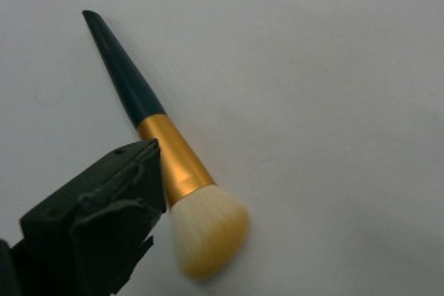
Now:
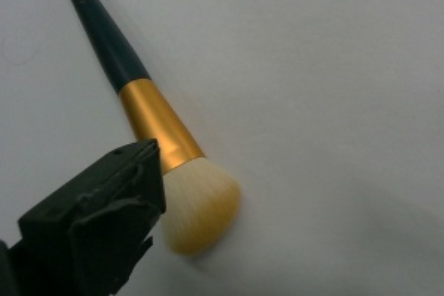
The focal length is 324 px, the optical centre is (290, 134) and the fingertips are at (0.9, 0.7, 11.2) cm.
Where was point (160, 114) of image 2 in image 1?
[174, 146]
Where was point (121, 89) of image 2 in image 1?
[139, 125]
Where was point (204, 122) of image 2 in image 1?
[214, 153]
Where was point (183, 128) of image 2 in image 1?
[195, 158]
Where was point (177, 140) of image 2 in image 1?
[189, 169]
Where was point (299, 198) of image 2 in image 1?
[304, 223]
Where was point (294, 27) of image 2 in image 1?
[297, 63]
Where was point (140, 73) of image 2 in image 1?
[156, 109]
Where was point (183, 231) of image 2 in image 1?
[194, 253]
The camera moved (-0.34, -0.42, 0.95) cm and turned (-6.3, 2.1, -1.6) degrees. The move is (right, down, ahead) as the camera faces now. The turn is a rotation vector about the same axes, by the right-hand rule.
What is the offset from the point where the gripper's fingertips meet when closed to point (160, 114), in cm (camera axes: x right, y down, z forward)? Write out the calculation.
Same point in image 1: (174, 146)
Lens distortion: small
Without the rotation = (174, 146) rotated by (6.3, -2.1, 1.6) degrees = (160, 107)
Shift in y = 107 - 114 = -7 px, too small to triangulate
Depth by eye ≈ 13.9 cm
Right of the camera = (x - centre x) · depth / focal length = (160 - 290) · 13.9 / 324 = -5.6 cm
Down from the camera = (y - centre y) · depth / focal length = (114 - 134) · 13.9 / 324 = -0.9 cm
Offset = (right, down, depth) - fingertips = (-5.6, -0.9, 13.9) - (0.9, 0.7, 11.2) = (-6.5, -1.6, 2.7) cm
Would closing now pinch that exact spot? no
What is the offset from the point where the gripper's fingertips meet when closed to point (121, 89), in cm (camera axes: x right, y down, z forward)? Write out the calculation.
Same point in image 1: (139, 125)
Lens distortion: small
Without the rotation = (139, 125) rotated by (6.3, -2.1, 1.6) degrees = (124, 84)
Shift in y = 84 - 89 = -5 px, too small to triangulate
Depth by eye ≈ 14.3 cm
Right of the camera = (x - centre x) · depth / focal length = (121 - 290) · 14.3 / 324 = -7.5 cm
Down from the camera = (y - centre y) · depth / focal length = (89 - 134) · 14.3 / 324 = -2.0 cm
Offset = (right, down, depth) - fingertips = (-7.5, -2.0, 14.3) - (0.9, 0.7, 11.2) = (-8.4, -2.7, 3.1) cm
Would closing now pinch that exact spot? no
